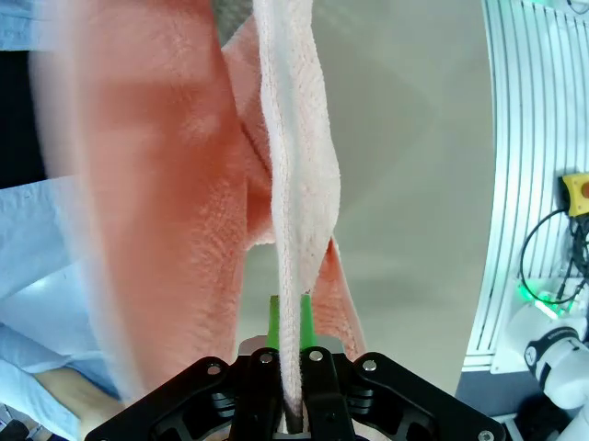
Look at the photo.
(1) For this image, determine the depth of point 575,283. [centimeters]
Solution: 54.1 centimeters or so.
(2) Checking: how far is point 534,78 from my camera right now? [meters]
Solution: It's roughly 0.491 meters from the lens.
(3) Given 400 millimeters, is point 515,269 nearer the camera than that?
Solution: no
